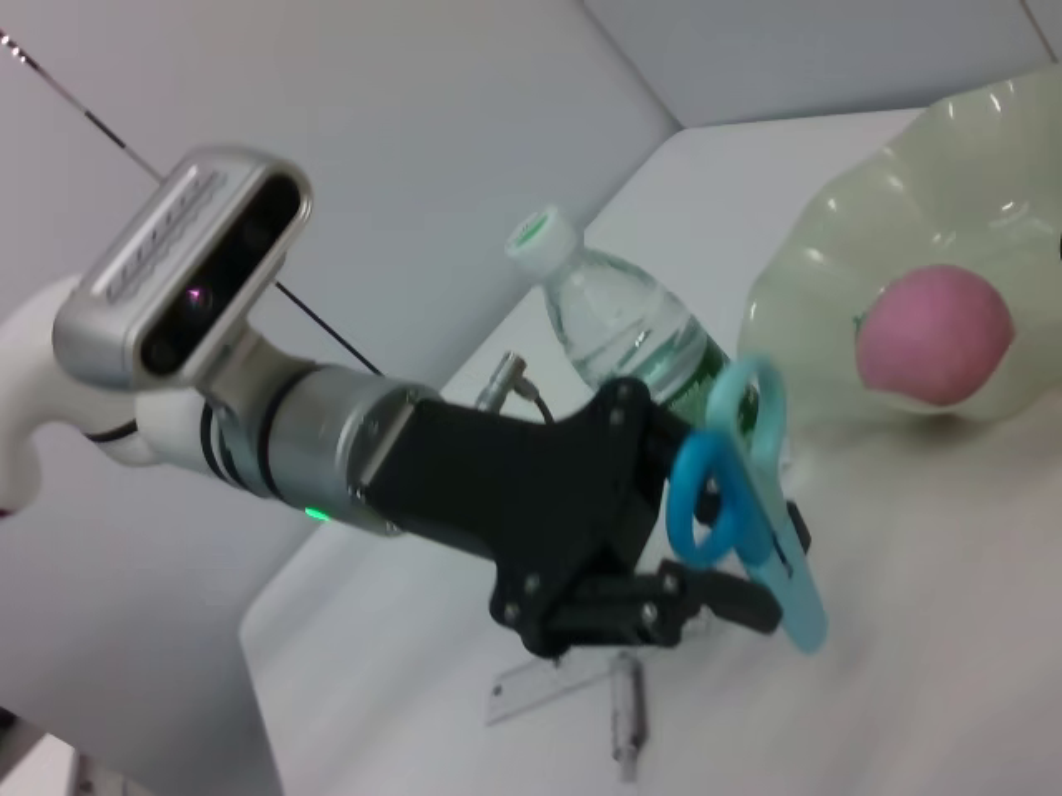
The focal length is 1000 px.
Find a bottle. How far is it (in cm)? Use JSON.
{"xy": [621, 324], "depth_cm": 45.8}
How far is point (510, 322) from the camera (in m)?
0.898
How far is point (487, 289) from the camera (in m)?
0.930
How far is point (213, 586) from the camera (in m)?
0.879
